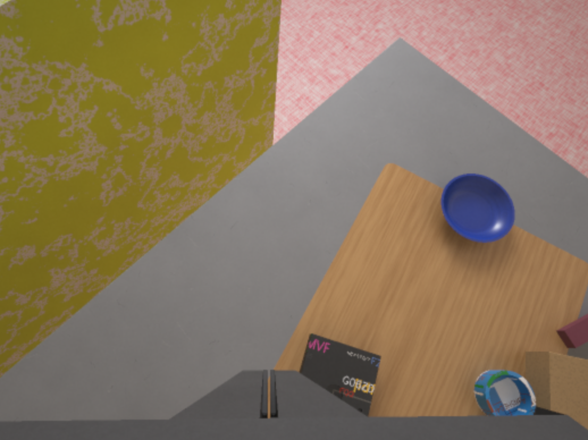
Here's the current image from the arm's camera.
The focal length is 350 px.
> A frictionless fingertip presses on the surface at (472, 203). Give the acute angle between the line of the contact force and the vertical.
0 deg
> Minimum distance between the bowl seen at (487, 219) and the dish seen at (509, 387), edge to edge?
14.3 centimetres
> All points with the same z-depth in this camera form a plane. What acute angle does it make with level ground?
21 deg
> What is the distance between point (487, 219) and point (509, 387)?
19.7 centimetres
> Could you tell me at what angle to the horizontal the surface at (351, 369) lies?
0 deg
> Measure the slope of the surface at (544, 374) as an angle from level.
89 deg
